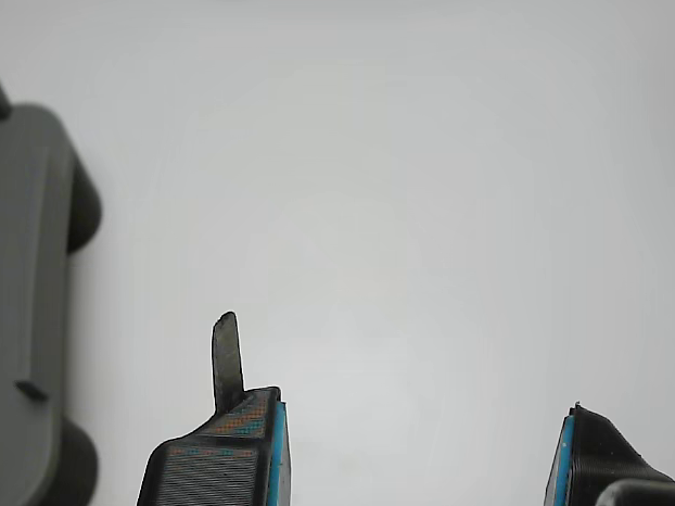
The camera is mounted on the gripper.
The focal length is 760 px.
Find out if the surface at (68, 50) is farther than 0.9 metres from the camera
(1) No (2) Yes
(1)
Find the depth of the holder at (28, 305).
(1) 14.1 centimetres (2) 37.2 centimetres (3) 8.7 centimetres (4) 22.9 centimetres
(4)
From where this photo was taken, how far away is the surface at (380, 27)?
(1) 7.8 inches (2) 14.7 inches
(2)
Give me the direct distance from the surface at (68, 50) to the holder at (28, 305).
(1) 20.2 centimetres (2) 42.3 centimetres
(1)
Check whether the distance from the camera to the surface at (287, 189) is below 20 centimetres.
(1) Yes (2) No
(2)
